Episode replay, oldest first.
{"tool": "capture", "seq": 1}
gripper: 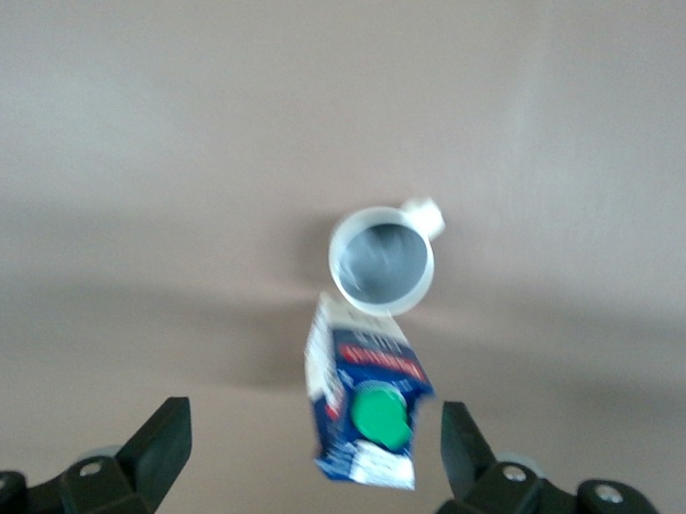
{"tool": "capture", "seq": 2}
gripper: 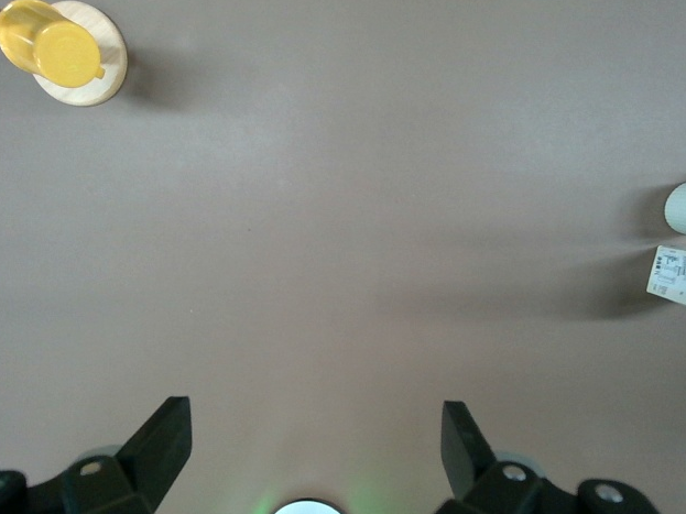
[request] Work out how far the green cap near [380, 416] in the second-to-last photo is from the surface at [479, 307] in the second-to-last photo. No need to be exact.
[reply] From the green cap near [380, 416] in the second-to-last photo to the surface at [479, 307] in the second-to-last photo it is 9 inches.
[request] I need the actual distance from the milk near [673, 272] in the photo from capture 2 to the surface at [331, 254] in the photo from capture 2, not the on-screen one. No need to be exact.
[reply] The distance from the milk near [673, 272] in the photo from capture 2 to the surface at [331, 254] in the photo from capture 2 is 19 inches.
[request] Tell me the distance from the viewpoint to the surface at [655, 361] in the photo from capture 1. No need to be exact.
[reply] The picture puts the surface at [655, 361] in the photo from capture 1 at a depth of 18 inches.
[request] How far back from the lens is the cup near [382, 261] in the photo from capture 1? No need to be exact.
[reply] As far as I can tell, the cup near [382, 261] in the photo from capture 1 is 17 inches from the camera.
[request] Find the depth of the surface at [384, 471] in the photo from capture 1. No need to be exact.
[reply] The picture puts the surface at [384, 471] in the photo from capture 1 at a depth of 10 inches.
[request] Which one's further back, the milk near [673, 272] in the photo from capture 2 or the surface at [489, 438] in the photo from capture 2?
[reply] As for the milk near [673, 272] in the photo from capture 2 and the surface at [489, 438] in the photo from capture 2, the farther away is the surface at [489, 438] in the photo from capture 2.
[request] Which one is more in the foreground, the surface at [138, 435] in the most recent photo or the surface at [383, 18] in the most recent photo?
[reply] Between the surface at [138, 435] in the most recent photo and the surface at [383, 18] in the most recent photo, the one that comes first in depth is the surface at [138, 435] in the most recent photo.
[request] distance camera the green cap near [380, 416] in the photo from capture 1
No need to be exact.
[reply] The camera is separated from the green cap near [380, 416] in the photo from capture 1 by 10 inches.
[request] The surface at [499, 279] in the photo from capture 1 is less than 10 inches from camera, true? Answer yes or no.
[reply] no
